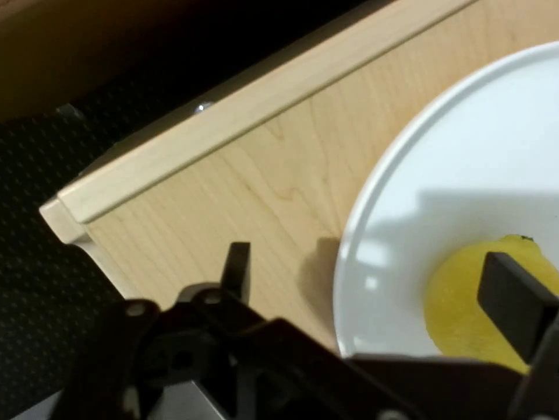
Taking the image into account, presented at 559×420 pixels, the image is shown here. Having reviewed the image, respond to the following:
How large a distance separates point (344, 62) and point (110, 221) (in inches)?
5.36

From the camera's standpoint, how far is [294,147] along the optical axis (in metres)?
0.213

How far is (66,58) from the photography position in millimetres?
396

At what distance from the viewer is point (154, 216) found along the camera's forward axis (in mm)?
212

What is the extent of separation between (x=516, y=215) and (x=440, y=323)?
0.082 m

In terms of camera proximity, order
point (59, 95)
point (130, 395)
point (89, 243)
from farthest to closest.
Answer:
point (59, 95) > point (89, 243) > point (130, 395)

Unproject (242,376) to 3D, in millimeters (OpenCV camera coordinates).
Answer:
(-8, 37, 96)

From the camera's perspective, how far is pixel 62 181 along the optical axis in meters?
0.892

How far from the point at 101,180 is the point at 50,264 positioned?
85.3 cm

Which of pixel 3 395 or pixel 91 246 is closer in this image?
pixel 91 246

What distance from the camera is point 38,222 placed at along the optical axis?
2.977 feet

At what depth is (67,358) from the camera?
100.9 cm

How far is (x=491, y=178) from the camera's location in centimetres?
22.7

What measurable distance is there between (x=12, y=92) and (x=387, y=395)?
446 mm

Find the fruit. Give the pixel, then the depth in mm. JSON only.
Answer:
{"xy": [462, 298], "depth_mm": 200}

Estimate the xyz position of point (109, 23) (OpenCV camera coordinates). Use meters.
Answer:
(-0.139, -0.153, 0.356)

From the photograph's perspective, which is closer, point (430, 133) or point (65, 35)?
point (430, 133)

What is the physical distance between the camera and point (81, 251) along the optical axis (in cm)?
93.9
